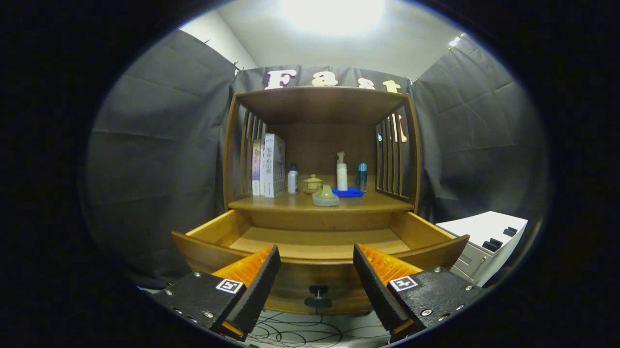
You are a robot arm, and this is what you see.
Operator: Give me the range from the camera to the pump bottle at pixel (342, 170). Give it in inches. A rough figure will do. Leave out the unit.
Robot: 25
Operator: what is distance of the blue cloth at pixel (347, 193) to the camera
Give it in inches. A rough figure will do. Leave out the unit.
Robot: 22
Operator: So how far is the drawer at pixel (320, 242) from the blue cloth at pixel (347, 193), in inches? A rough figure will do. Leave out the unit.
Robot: 9
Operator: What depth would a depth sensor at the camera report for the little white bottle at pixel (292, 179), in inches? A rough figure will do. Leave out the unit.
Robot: 24
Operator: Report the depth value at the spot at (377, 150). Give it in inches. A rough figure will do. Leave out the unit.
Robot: 27
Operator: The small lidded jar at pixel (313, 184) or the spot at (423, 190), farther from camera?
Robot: spot at (423, 190)
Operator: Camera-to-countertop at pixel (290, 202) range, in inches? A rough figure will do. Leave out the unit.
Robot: 18
